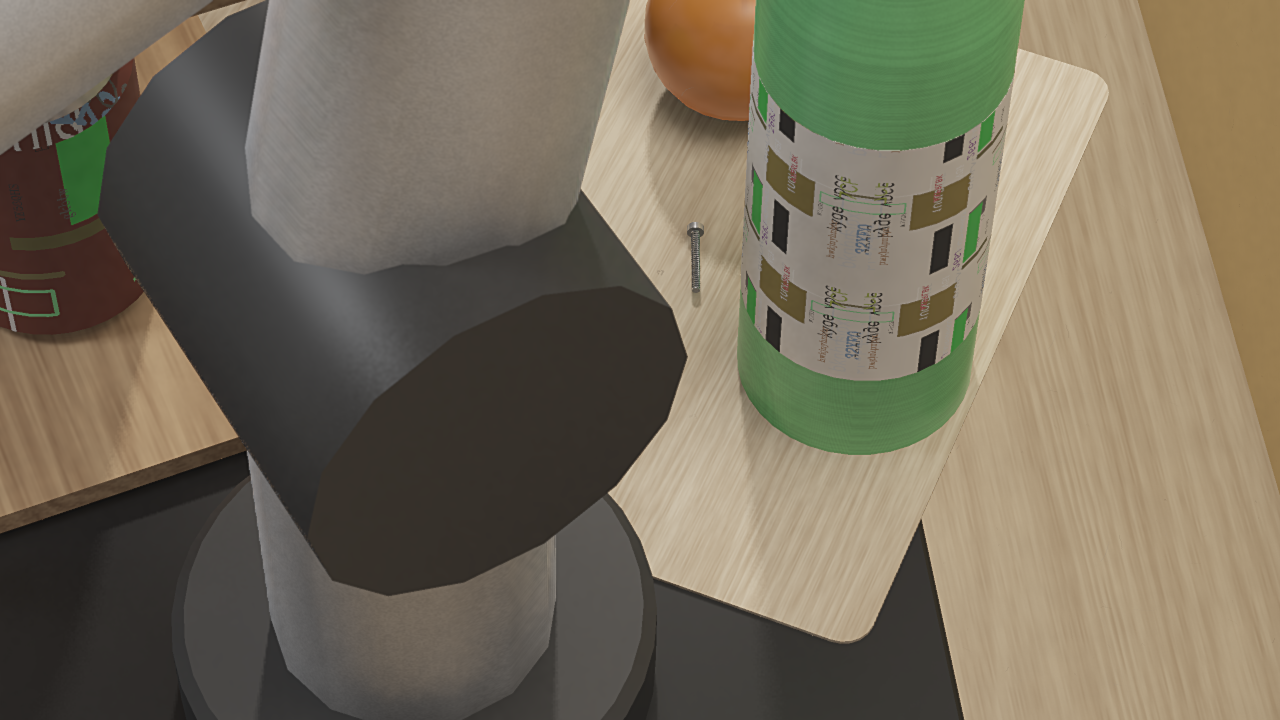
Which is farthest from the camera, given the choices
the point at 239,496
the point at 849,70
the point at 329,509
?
the point at 239,496

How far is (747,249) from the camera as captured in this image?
107.2 cm

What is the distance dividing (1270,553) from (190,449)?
1.010 meters

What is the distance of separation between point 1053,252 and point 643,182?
0.959 m

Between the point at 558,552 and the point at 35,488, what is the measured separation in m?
0.170

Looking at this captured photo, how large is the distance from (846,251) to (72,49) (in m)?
0.366

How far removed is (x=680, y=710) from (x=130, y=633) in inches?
6.68

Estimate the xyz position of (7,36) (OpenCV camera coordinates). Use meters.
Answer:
(-0.126, -0.064, 0.697)

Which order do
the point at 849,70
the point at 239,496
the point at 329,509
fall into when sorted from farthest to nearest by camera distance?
1. the point at 239,496
2. the point at 849,70
3. the point at 329,509

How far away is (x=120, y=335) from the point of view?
112.4 cm

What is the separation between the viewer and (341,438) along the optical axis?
0.840 meters

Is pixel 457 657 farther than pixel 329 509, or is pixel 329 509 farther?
pixel 457 657

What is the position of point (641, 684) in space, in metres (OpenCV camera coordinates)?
(0.000, 0.095, 1.022)

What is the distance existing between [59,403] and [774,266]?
234mm

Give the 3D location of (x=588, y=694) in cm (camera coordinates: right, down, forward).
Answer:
(-1.5, 9.7, 101.5)

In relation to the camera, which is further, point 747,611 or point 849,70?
point 747,611

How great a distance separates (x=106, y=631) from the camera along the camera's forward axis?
1069mm

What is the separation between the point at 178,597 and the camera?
103.7cm

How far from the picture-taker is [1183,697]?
6.291ft

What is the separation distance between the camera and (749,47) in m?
1.148

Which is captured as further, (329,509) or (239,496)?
(239,496)

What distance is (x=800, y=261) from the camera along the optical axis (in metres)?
1.041

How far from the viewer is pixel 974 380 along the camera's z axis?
112.7cm
